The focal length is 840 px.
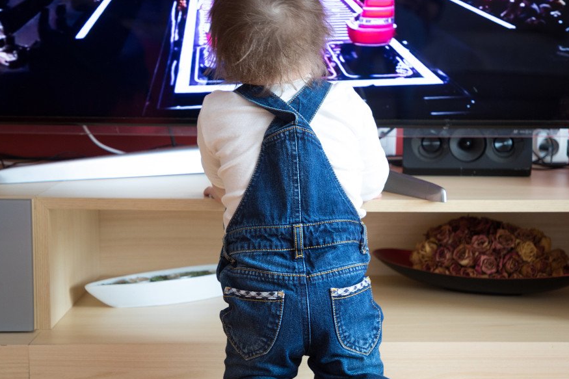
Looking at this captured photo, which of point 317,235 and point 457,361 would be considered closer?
point 317,235

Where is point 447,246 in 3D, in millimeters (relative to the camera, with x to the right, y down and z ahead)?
(368, 129, 1894)

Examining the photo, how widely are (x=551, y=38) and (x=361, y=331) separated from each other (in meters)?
0.81

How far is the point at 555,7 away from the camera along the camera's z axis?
1.79 m

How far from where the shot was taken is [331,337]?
4.51ft

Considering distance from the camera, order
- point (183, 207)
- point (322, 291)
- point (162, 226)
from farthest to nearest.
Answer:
point (162, 226)
point (183, 207)
point (322, 291)

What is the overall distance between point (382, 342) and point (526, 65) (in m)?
0.67

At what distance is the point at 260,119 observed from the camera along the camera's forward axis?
1.37 m

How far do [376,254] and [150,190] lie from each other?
0.60 metres

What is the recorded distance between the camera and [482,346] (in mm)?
1626

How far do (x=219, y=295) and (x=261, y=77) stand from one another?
0.75m

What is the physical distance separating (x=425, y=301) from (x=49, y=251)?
0.82m

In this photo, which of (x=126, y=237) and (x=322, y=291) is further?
(x=126, y=237)

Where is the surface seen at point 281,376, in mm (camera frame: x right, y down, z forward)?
(-6, 319, 1428)

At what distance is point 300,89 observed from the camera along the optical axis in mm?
1368

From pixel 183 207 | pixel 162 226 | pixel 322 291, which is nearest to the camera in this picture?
pixel 322 291

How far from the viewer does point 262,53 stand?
1.33 metres

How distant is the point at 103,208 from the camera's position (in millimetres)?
1636

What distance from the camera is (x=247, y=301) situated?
1378 mm

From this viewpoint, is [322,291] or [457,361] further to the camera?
[457,361]

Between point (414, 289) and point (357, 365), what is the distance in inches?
23.2

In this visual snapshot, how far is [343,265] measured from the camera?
1.38 meters

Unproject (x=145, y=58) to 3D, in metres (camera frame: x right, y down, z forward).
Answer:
(-0.30, -0.28, 1.83)
